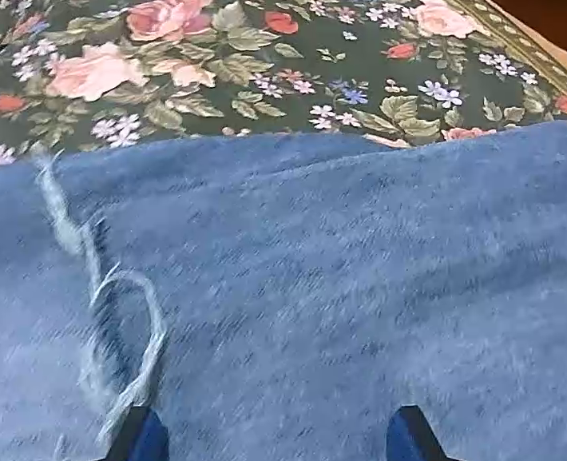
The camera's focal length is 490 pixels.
What depth does the camera see the surface at (560, 328) at?
Answer: Depth: 148 mm.
For the log: distance between the surface at (401, 250) and the surface at (486, 401)?
Answer: About 60 mm.
From where this photo was taken, how far away is the surface at (51, 347)?
Answer: Close to 125 mm.
If I'm looking through this camera, how far away is the surface at (331, 1)?
Answer: Estimated at 382 mm.
Along the viewing direction, how far away is the surface at (473, 18)?
Answer: I'd estimate 367 mm.
For the log: distance between the surface at (331, 1) and the surface at (51, 347)?
Answer: It's about 357 mm.
